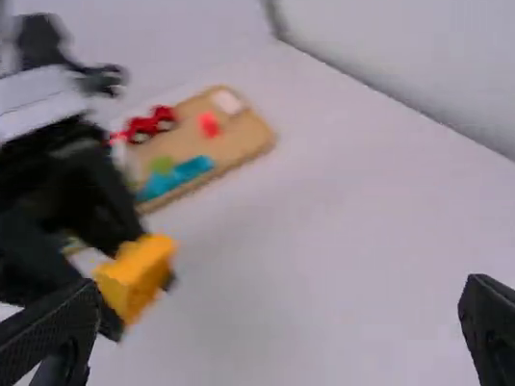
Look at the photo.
The side-to-side move that centers the gripper on the yellow block at (x=130, y=280) is 2.6in left.
Along the gripper's pointing direction, the yellow block at (x=130, y=280) lies ahead of the fingertips by 2.2in.
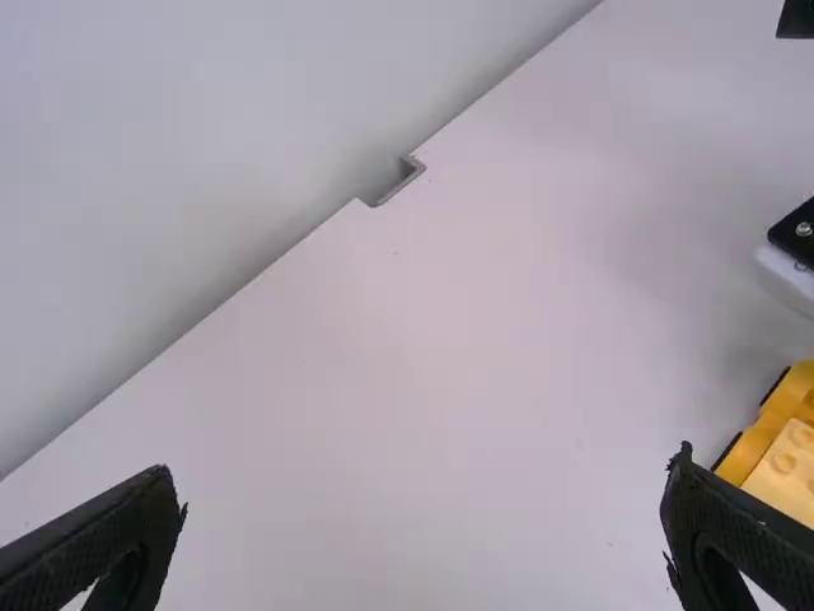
The side-to-side move that centers the gripper on the small yellow block at (x=781, y=480) is 6.5in right.
Along the gripper's pointing direction, the small yellow block at (x=781, y=480) lies ahead of the fingertips by 3.8in.
